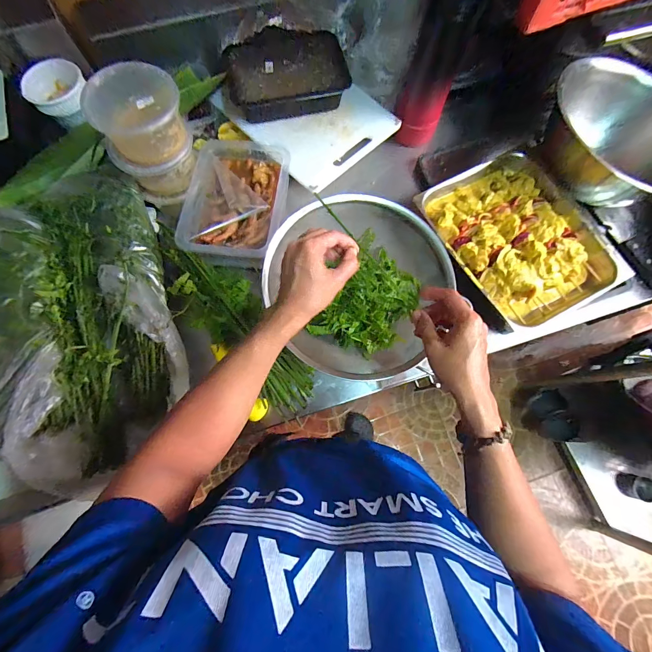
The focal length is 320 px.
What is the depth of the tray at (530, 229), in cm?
51.2
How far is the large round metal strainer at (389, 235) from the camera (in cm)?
47.8
